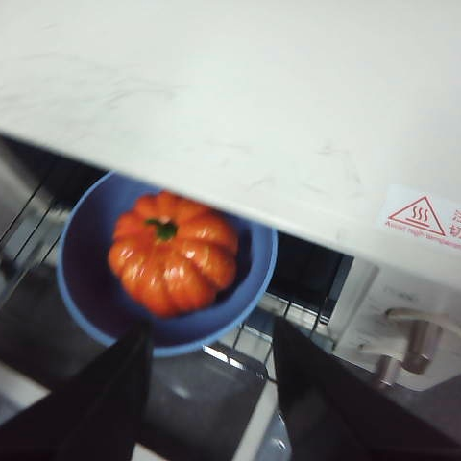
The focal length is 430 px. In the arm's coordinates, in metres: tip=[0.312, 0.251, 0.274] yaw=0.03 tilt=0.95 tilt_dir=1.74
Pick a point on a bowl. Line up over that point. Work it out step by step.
Bowl: at (86, 289)
Spot straight below the gripper: (265, 431)
Error right in the picture ≈ -0.098 m
Error up in the picture ≈ 0.069 m
Picture right, in the arm's axes = (cos(yaw), sin(yaw)) = (cos(0.03), sin(0.03)) = (1.000, 0.030)
Picture up, in the arm's axes = (-sin(yaw), cos(yaw)) = (-0.030, 1.000)
Move = error right × picture right + error up × picture up = -0.098 × (1.000, 0.030) + 0.069 × (-0.030, 1.000) = (-0.100, 0.066) m
New position = tip + move = (0.312, 0.251) + (-0.100, 0.066) = (0.212, 0.317) m
Length of the move = √((-0.100)² + 0.066²) = 0.120 m
Lined up before moving (within 0.02 m)? 0.120 ≥ 0.02, so no
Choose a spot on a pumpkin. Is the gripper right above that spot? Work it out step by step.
Pumpkin: at (175, 251)
Spot straight below the gripper: (265, 431)
Error right in the picture ≈ -0.039 m
Error up in the picture ≈ 0.081 m
Picture right, in the arm's axes = (cos(yaw), sin(yaw)) = (cos(0.03), sin(0.03)) = (1.000, 0.030)
Picture up, in the arm's axes = (-sin(yaw), cos(yaw)) = (-0.030, 1.000)
Move = error right × picture right + error up × picture up = -0.039 × (1.000, 0.030) + 0.081 × (-0.030, 1.000) = (-0.041, 0.080) m
New position = tip + move = (0.312, 0.251) + (-0.041, 0.080) = (0.271, 0.331) m
Length of the move = √((-0.041)² + 0.080²) = 0.090 m
Lined up (within 0.02 m)? 0.090 ≥ 0.02, so no
